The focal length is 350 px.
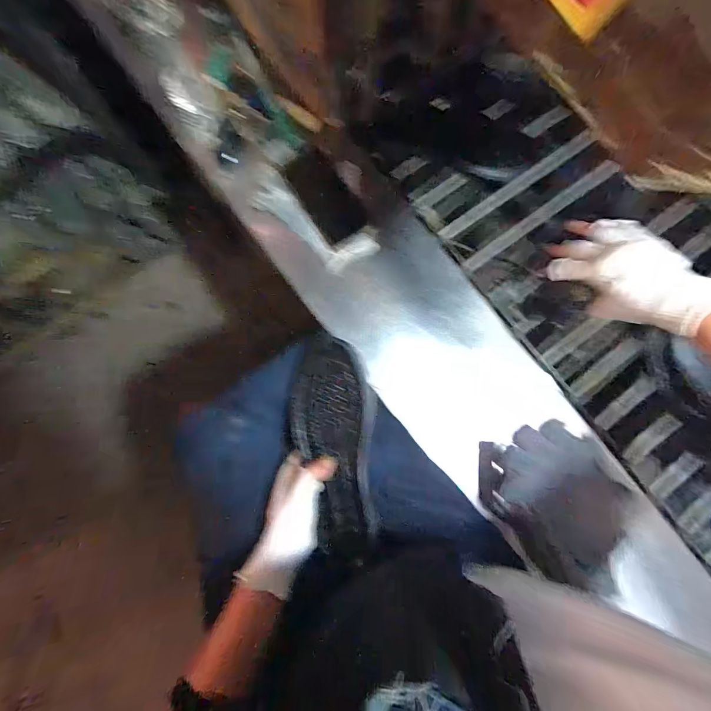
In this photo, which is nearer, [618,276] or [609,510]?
[618,276]

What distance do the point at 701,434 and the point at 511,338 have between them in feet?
1.12

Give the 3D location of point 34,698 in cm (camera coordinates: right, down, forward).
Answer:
(-24.3, 26.0, 26.5)

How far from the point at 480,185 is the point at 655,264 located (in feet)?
0.96

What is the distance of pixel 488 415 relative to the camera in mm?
543

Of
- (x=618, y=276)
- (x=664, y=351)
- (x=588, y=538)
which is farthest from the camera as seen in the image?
(x=664, y=351)

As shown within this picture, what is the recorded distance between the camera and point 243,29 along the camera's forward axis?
21.19 inches

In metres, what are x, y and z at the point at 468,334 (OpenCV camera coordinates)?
(0.179, -0.033, 0.554)

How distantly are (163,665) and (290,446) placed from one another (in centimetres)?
24.6

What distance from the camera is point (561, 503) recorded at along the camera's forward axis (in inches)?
19.25

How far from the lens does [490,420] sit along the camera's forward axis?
1.776ft

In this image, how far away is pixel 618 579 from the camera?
18.32 inches

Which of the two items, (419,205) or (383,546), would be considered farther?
(419,205)

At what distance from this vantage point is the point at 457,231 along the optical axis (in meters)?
0.58

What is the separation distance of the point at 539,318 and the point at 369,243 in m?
0.29

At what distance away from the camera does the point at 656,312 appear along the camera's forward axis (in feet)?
1.26

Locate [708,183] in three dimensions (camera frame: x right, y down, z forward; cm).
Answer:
(19.5, -9.5, 19.4)

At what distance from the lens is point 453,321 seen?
1.822ft

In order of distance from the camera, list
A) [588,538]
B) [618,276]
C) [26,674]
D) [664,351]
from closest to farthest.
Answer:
[26,674] < [618,276] < [588,538] < [664,351]

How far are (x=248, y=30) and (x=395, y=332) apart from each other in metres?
0.51

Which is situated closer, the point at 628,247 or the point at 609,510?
the point at 628,247

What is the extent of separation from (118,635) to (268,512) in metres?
0.17

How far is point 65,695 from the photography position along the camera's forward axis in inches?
11.19
